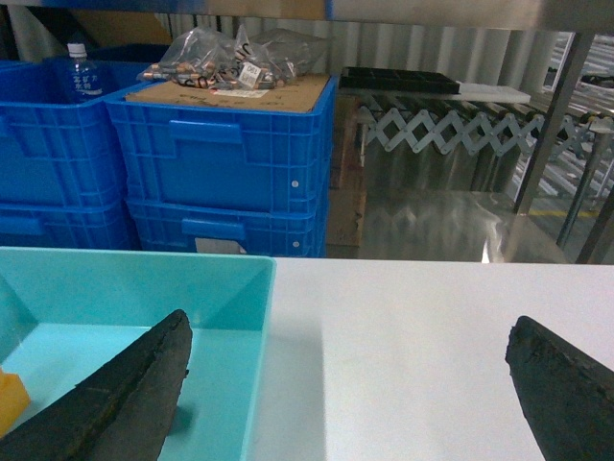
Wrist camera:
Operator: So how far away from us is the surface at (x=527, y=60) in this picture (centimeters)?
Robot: 195.6
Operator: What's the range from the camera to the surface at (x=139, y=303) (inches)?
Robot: 16.9
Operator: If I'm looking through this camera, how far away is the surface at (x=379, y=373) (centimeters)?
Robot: 41.4
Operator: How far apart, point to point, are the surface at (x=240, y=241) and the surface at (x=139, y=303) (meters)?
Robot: 0.239
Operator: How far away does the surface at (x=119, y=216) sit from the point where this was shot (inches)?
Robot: 25.3
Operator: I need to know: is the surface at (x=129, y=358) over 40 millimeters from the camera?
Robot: yep
